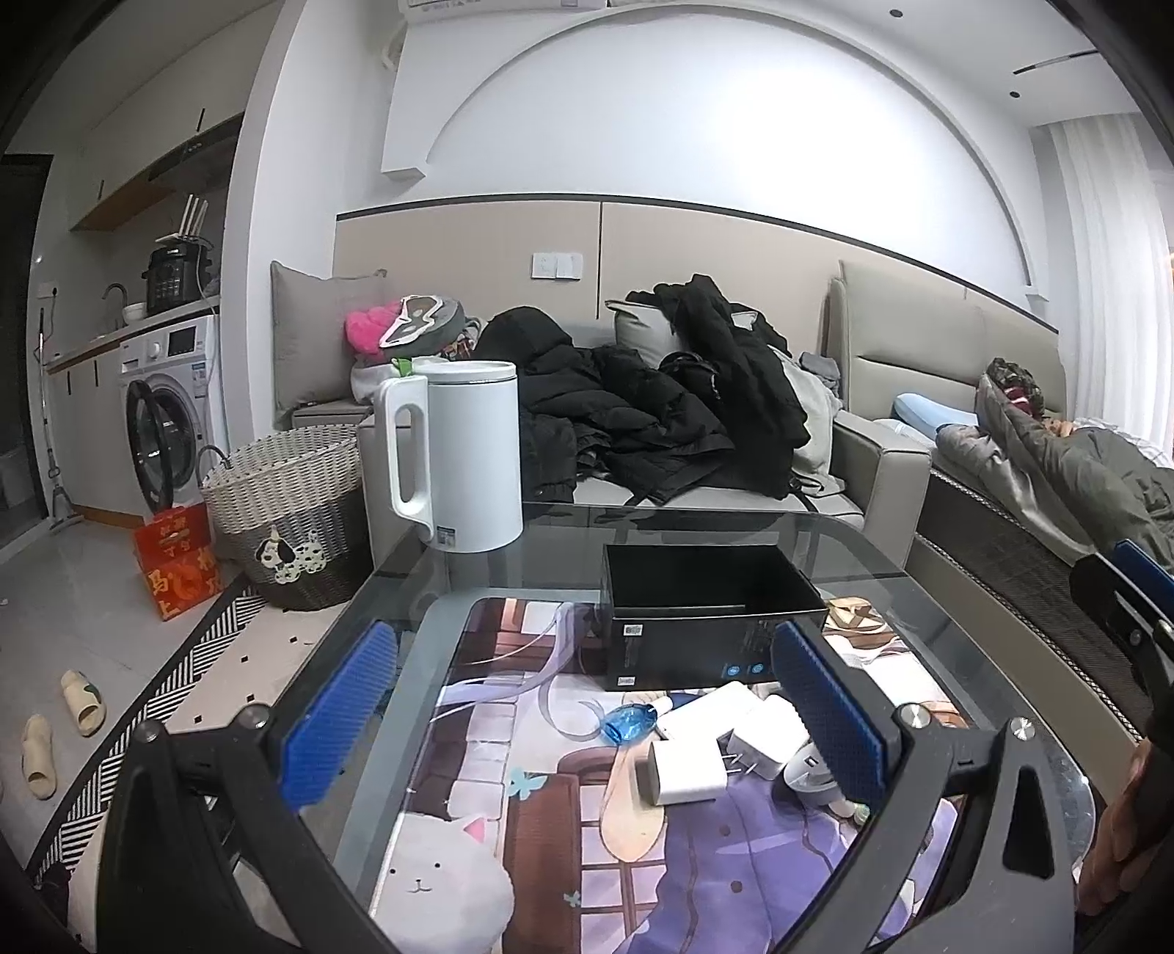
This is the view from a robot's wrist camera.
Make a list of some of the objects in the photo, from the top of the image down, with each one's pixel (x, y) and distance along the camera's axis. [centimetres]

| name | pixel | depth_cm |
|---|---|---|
| gray pillow | [644, 329] | 119.1 |
| gray pillow | [313, 357] | 115.7 |
| black jacket | [583, 412] | 107.4 |
| black jacket | [764, 417] | 92.3 |
| white electric kettle | [466, 498] | 51.6 |
| woven laundry basket | [288, 507] | 91.0 |
| black open box | [646, 657] | 30.9 |
| white power adapter | [714, 715] | 28.9 |
| white power adapter | [771, 732] | 25.0 |
| white power adapter | [691, 769] | 22.4 |

